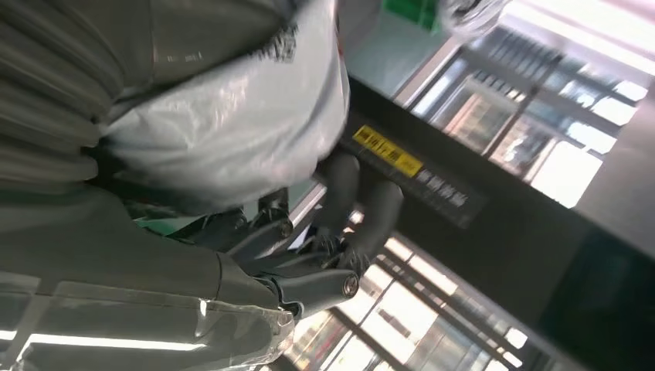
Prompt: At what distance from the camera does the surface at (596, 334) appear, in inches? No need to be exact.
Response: 13 inches

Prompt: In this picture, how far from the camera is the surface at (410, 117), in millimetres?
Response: 436 millimetres

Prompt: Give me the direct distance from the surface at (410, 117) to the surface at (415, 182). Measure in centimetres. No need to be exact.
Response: 9 centimetres

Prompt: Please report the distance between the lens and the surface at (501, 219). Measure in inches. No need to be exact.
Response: 15 inches

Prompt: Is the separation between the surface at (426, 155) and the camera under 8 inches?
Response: no

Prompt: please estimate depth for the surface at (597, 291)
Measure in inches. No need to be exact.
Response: 14 inches

